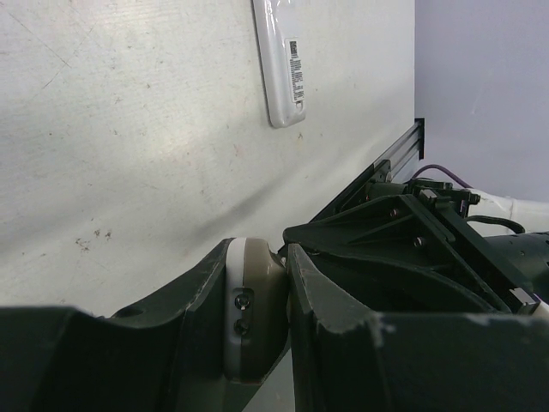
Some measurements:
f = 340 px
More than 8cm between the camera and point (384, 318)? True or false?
False.

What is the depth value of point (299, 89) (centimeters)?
32.2

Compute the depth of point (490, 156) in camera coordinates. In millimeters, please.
680

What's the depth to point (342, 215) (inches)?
8.7

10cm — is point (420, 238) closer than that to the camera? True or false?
False.

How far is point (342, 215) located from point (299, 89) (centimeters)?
15.7

